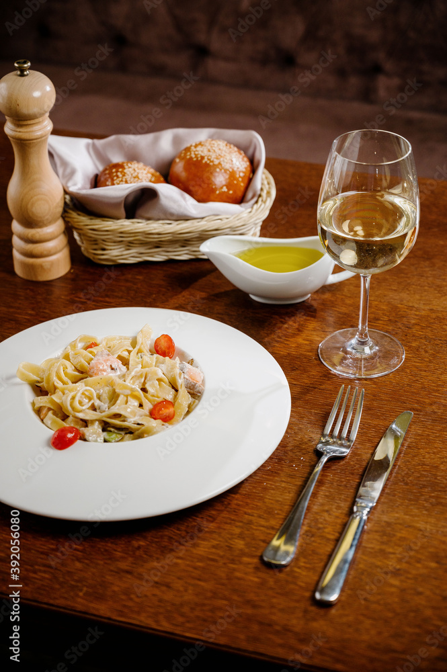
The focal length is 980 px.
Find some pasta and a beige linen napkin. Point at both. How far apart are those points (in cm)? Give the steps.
Pasta: at (112, 386), depth: about 79.1 cm
Beige linen napkin: at (157, 156), depth: about 113.5 cm
Difference across the image: about 24.9 cm
Depth difference = 113.5 - 79.1 = 34.4 cm
Total distance = sqrt(difference across the image^2 + depth difference^2) = sqrt(24.9^2 + 34.4^2) = 42.5 cm
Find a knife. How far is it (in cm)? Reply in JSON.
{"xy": [362, 509], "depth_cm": 71.7}
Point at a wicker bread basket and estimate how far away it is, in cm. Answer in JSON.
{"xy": [162, 231], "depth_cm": 98.6}
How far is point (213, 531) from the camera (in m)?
0.712
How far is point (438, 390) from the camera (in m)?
0.831
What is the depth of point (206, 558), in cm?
69.4
